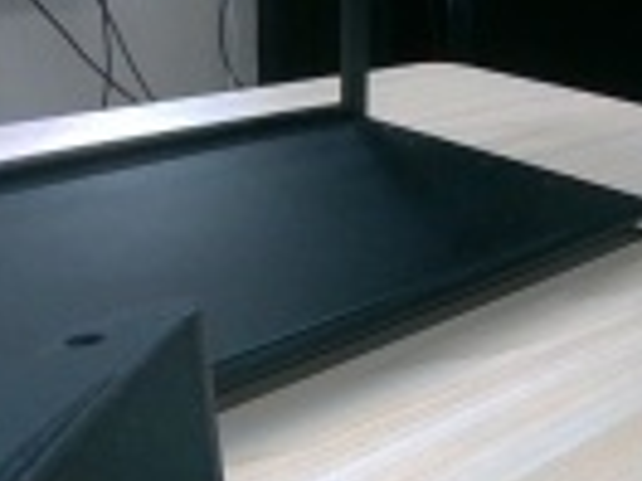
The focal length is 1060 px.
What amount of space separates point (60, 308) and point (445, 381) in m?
0.116

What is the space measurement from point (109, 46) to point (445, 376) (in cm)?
161.8

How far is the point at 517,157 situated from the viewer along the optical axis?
0.492 metres

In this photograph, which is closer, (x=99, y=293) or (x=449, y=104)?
(x=99, y=293)

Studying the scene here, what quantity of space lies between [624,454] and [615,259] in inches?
5.47

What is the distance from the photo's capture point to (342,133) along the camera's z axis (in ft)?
1.681

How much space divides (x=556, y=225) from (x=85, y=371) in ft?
1.010

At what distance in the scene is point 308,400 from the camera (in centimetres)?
27.8

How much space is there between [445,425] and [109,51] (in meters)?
1.646

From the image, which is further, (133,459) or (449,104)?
(449,104)

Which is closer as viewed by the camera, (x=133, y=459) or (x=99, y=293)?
(x=133, y=459)

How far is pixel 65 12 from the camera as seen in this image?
1778 millimetres

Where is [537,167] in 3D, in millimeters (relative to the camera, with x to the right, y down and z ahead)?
(99, -34, 480)

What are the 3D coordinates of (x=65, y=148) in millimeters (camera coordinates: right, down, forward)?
(-99, -38, 473)

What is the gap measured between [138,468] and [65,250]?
29.3cm

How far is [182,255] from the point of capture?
36.4 cm

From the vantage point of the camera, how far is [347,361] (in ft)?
0.979

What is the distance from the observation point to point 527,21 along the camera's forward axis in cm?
141.5

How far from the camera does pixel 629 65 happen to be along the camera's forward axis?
4.245ft

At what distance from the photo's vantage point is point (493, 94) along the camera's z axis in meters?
0.624

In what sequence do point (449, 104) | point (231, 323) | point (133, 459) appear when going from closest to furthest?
1. point (133, 459)
2. point (231, 323)
3. point (449, 104)

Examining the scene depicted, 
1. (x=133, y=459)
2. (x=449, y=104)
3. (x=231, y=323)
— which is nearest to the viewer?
(x=133, y=459)

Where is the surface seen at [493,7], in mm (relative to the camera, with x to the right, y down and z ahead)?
(238, -324, 1459)
